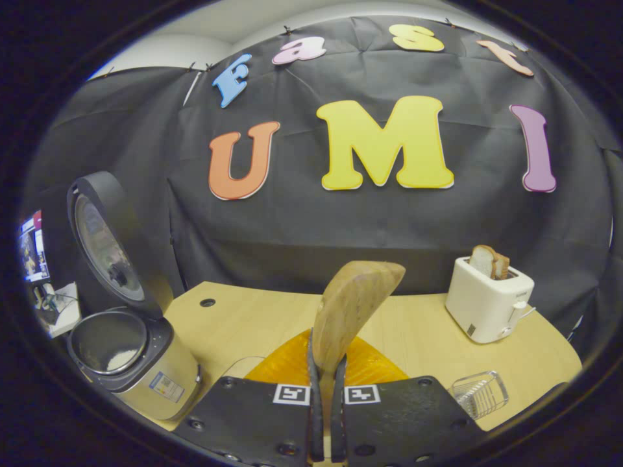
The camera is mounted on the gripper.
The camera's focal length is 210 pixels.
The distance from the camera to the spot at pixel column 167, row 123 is 28 in.
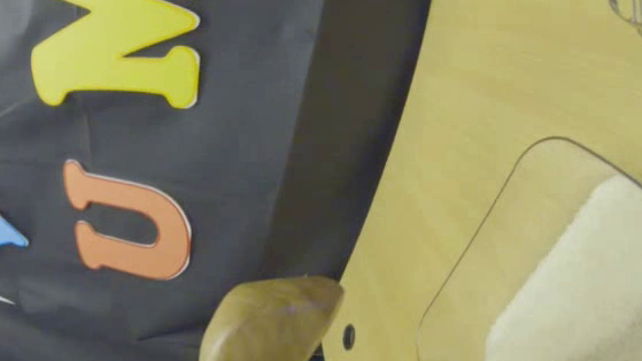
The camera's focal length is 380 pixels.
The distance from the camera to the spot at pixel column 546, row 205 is 13 in.
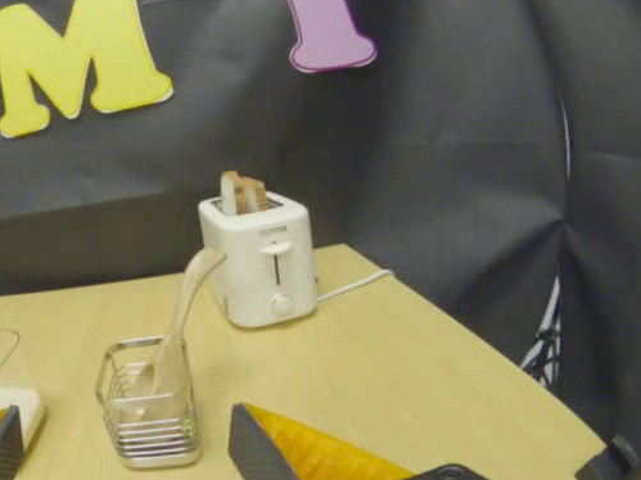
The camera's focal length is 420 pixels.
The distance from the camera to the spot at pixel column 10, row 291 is 28 in.
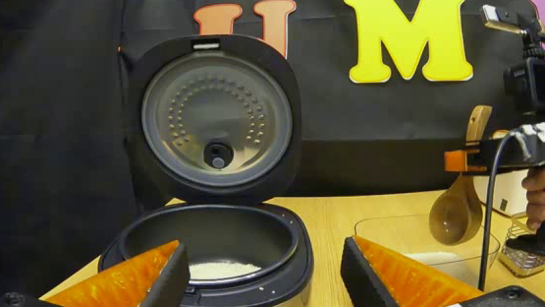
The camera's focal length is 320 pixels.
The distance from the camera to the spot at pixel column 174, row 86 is 14 in.
